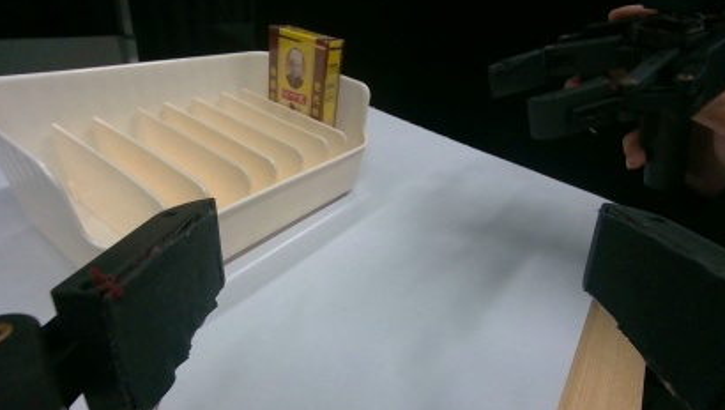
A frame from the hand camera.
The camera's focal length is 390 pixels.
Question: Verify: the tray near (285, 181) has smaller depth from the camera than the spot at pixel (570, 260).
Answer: Yep

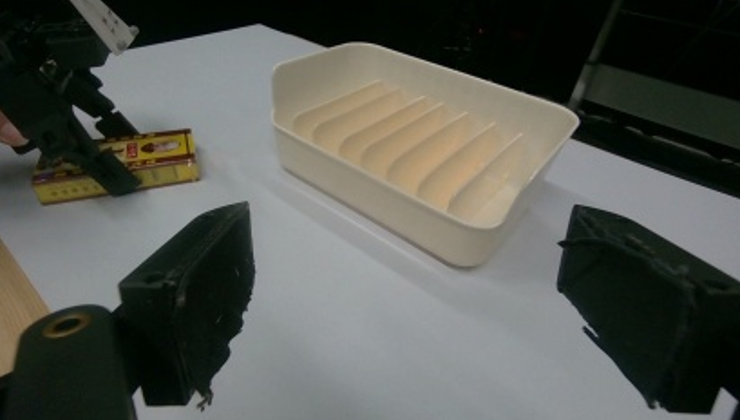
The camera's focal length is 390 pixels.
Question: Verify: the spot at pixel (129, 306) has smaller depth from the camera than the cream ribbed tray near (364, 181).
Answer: Yep

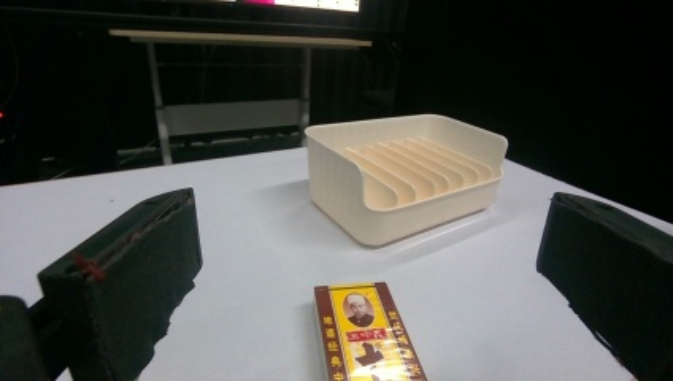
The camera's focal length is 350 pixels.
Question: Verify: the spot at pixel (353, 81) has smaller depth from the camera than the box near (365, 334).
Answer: Nope

